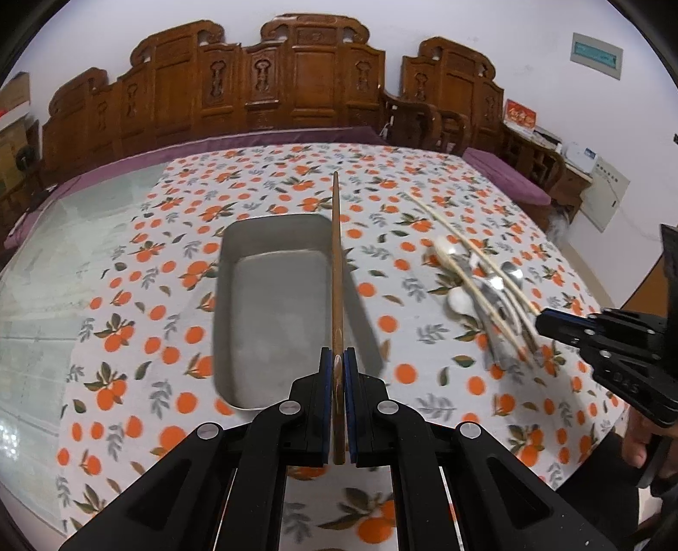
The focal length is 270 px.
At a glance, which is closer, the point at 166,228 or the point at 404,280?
the point at 404,280

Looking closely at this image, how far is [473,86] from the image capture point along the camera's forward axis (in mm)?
1106

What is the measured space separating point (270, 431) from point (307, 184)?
45.1 cm

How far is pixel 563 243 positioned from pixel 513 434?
1.872 meters

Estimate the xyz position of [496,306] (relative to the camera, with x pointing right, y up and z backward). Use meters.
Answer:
(0.204, -0.038, -0.298)

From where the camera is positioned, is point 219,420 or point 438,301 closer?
point 219,420

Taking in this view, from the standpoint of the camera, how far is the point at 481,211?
0.476 meters

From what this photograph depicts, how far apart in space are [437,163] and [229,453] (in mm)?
751

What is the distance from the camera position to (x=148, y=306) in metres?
0.248

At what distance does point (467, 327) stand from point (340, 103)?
1.236m

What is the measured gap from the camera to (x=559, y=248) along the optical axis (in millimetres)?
1370

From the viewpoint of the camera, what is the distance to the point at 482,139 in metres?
1.292

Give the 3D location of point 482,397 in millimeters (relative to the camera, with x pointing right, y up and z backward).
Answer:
(142, -118, -211)

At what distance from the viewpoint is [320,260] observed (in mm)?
321

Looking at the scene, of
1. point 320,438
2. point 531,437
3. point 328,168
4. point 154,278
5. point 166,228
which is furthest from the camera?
point 328,168

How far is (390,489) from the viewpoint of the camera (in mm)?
153

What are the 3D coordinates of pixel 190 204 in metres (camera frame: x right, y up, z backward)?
(-0.259, 0.127, -0.399)

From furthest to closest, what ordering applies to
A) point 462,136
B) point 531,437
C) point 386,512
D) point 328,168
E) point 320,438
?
point 462,136 > point 328,168 > point 531,437 > point 386,512 > point 320,438

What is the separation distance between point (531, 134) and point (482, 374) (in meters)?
1.889

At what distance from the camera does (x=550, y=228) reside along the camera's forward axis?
1324mm

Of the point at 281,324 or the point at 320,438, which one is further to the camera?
the point at 281,324

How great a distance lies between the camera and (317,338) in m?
0.245

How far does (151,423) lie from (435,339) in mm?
291
